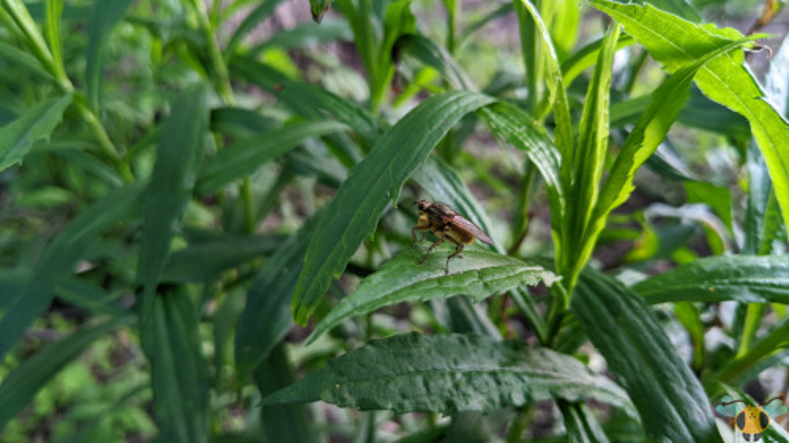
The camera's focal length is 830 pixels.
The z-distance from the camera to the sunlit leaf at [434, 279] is 3.6 in.
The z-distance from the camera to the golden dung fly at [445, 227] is 4.1 in.
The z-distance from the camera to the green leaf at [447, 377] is 4.1 in.
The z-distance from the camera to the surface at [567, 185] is 4.2 in.
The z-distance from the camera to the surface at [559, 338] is 4.9 in.
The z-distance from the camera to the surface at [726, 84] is 4.0 in.
